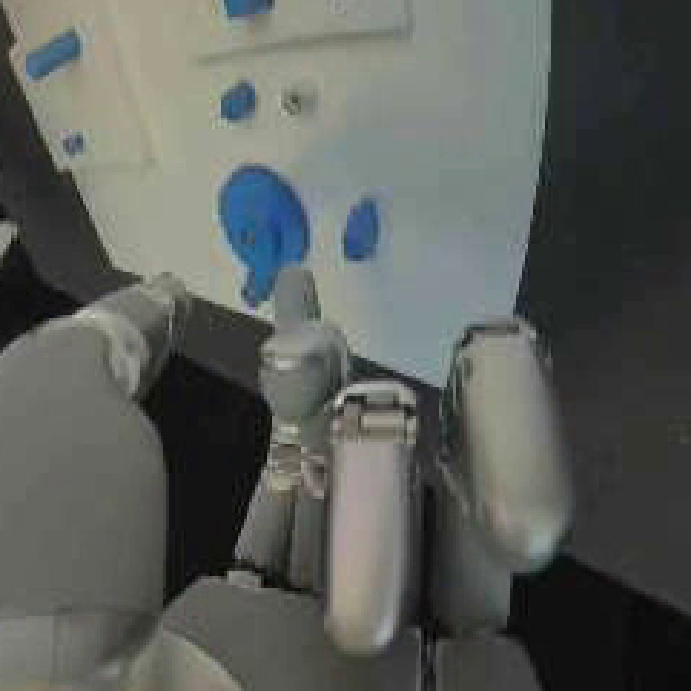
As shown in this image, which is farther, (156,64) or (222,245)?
(222,245)

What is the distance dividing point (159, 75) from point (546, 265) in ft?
0.747

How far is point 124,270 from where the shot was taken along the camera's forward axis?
384 millimetres

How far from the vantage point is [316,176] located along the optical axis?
20.3 centimetres

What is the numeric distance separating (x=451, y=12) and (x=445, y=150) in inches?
1.86

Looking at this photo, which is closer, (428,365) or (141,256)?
(428,365)

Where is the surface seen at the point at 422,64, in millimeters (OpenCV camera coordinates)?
(36, -89, 145)

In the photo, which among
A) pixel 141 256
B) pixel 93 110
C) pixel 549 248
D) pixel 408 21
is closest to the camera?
pixel 408 21

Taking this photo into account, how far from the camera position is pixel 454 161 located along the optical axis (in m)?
0.166

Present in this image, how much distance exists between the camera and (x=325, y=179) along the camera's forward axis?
202 millimetres

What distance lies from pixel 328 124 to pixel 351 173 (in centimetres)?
2.3

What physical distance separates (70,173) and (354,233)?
326mm

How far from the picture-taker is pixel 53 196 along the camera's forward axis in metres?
0.368

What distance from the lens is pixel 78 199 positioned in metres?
0.340

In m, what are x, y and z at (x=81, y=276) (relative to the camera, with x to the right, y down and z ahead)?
(-0.373, -0.085, 0.468)

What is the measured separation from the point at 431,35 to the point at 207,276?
0.231 meters

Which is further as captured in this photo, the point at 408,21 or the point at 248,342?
the point at 248,342

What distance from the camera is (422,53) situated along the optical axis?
5.62 inches

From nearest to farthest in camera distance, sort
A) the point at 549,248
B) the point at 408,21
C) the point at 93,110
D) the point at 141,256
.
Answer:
1. the point at 408,21
2. the point at 549,248
3. the point at 93,110
4. the point at 141,256

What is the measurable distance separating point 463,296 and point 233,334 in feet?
0.717

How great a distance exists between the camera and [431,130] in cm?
16.2

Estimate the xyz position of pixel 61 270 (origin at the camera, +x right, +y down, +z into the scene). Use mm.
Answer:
(-442, -102, 499)

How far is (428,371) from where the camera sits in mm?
249
